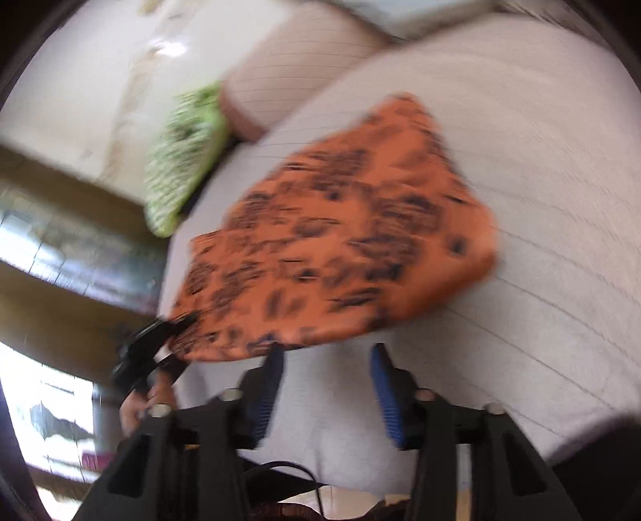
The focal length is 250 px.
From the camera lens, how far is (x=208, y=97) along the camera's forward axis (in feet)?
1.884

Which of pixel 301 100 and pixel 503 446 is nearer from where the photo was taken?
pixel 503 446

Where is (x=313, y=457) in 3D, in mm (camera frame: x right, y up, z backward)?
(-10, -171, -196)

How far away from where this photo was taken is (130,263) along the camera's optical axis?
3.235ft

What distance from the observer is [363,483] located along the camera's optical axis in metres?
0.156

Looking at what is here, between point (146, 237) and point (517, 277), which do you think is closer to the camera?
point (517, 277)

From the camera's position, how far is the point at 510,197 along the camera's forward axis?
143 mm

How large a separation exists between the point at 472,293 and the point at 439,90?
10.21 inches

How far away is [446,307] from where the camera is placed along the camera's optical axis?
0.162 m

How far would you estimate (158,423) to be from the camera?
0.057 m

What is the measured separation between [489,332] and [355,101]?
38.4cm

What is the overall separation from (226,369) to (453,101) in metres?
0.458

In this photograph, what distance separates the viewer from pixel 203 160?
0.572 m

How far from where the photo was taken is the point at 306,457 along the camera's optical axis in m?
0.202

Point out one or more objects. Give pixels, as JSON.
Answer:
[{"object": "quilted cushion", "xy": [541, 200]}]

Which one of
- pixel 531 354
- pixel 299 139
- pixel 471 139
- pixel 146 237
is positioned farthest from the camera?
pixel 146 237

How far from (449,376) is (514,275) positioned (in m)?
0.082

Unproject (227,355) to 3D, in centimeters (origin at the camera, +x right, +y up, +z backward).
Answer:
(-9.2, -7.0, -21.5)
